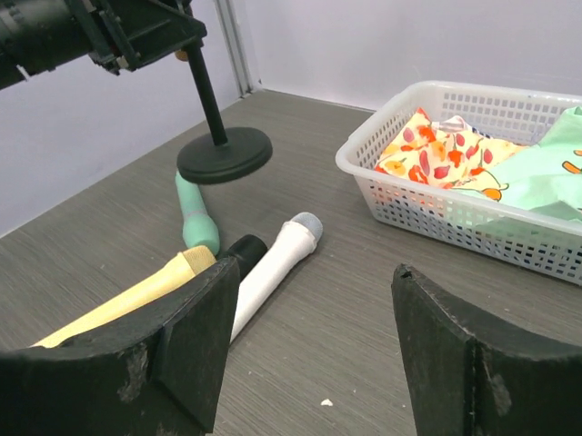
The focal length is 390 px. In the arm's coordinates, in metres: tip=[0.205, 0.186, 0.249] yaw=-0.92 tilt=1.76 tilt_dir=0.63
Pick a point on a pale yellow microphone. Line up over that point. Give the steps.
Pale yellow microphone: pixel (194, 259)
Spot straight below the gripper: below the image
Gap right in the image: about -0.171 m
Gap up in the image: about 0.222 m
Image right, in the arm's axes = (cos(yaw), sin(yaw)) = (cos(-0.92), sin(-0.92)) = (0.606, -0.796)
Image up, in the arm's axes = (-sin(yaw), cos(yaw)) = (0.796, 0.606)
Move = gap right * image right + gap up * image up = -0.171 * (0.606, -0.796) + 0.222 * (0.796, 0.606) = (0.073, 0.271) m
Target = tip + move = (0.205, 0.186) + (0.073, 0.271) = (0.278, 0.457) m
Length of the move = sqrt(0.073^2 + 0.271^2) = 0.281 m
Lined up before moving (within 0.02 m)? 0.281 >= 0.02, so no
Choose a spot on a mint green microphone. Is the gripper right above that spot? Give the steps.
Mint green microphone: pixel (199, 227)
Spot straight below the gripper: below the image
Gap right in the image: about -0.178 m
Gap up in the image: about 0.279 m
Image right, in the arm's axes = (cos(yaw), sin(yaw)) = (cos(-0.92), sin(-0.92)) = (0.606, -0.796)
Image up, in the arm's axes = (-sin(yaw), cos(yaw)) = (0.796, 0.606)
Move = gap right * image right + gap up * image up = -0.178 * (0.606, -0.796) + 0.279 * (0.796, 0.606) = (0.114, 0.311) m
Target = tip + move = (0.205, 0.186) + (0.114, 0.311) = (0.319, 0.497) m
Length of the move = sqrt(0.114^2 + 0.311^2) = 0.331 m
Lined up (within 0.02 m)? 0.331 >= 0.02, so no
